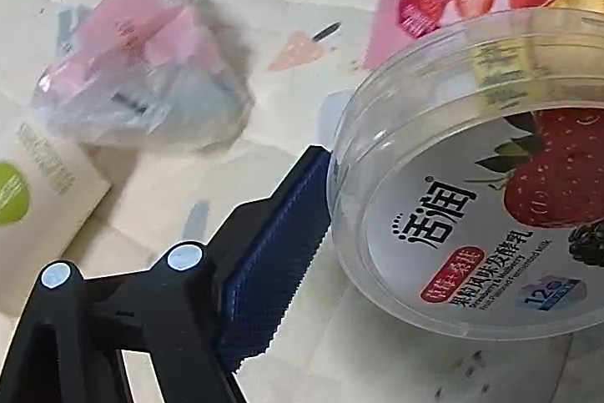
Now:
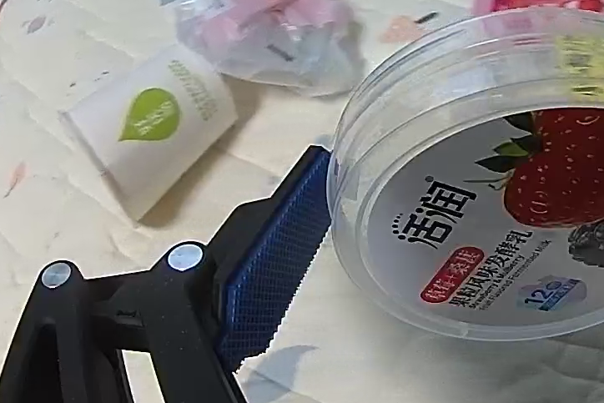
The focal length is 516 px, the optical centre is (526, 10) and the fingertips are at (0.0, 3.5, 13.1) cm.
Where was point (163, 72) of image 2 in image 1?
[11, 140]
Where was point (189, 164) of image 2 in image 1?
[67, 241]
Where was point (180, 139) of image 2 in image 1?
[34, 219]
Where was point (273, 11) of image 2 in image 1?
[129, 49]
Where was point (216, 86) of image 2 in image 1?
[69, 151]
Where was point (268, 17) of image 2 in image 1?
[123, 57]
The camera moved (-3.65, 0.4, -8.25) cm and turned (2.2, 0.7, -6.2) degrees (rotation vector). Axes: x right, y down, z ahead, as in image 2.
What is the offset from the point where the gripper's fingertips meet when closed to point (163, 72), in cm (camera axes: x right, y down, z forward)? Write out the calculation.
Same point in image 1: (11, 140)
Lens distortion: too large to triangulate
Depth: about 19.5 cm
Right of the camera: about -16.9 cm
Down from the camera: about 2.9 cm
From the fingertips = (right, down, depth) - fingertips = (-16.9, 2.9, 19.5) - (0.0, 3.5, 13.1) = (-16.9, -0.6, 6.4) cm
Between the fingers? no
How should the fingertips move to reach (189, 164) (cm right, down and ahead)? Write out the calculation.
Same point in image 1: (67, 241)
Lens distortion: too large to triangulate
Depth: about 20.2 cm
Right of the camera: about -16.3 cm
Down from the camera: about 7.5 cm
From the fingertips = (right, down, depth) - fingertips = (-16.3, 7.5, 20.2) - (0.0, 3.5, 13.1) = (-16.3, 4.0, 7.1) cm
Between the fingers? no
